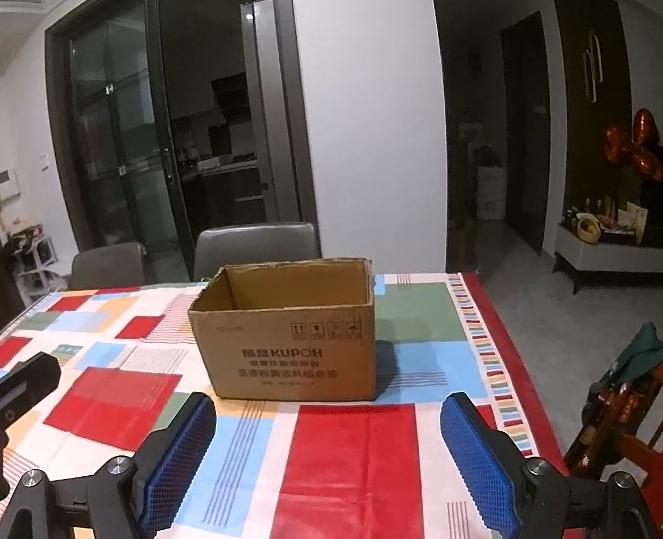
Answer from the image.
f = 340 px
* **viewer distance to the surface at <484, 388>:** 42.7 centimetres
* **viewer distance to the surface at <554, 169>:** 212.8 centimetres
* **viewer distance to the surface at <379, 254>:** 159.6 centimetres
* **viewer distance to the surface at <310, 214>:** 154.8 centimetres
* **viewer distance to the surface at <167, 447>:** 7.8 centimetres
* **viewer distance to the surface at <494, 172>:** 316.2 centimetres
